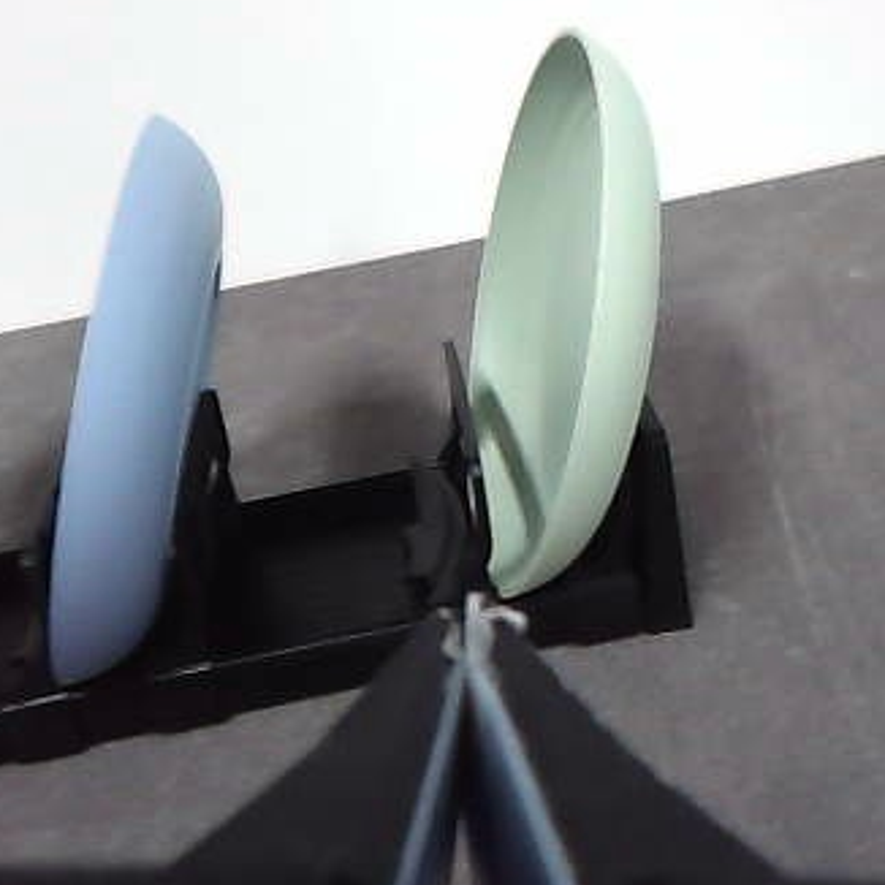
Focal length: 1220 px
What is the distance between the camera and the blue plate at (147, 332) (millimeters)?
Around 346 mm.
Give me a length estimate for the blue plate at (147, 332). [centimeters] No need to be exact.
Around 18 cm.
